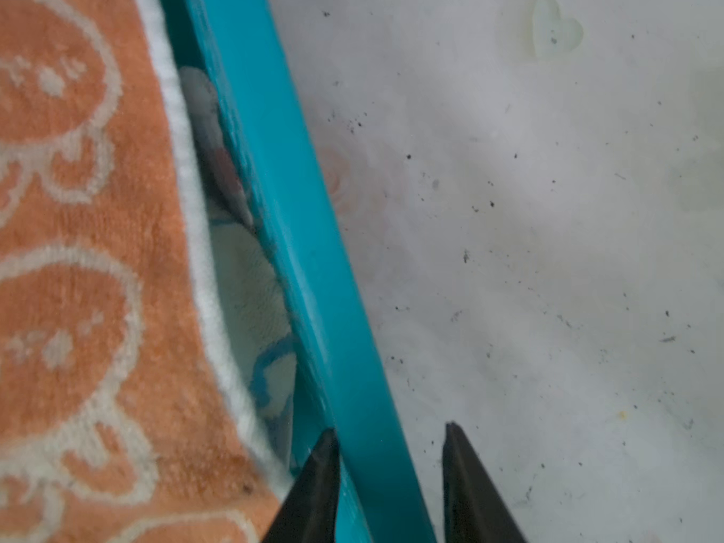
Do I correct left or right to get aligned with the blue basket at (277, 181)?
Left.
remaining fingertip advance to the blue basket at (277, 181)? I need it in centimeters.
1.2 cm.
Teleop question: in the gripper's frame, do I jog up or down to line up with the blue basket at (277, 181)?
Up.
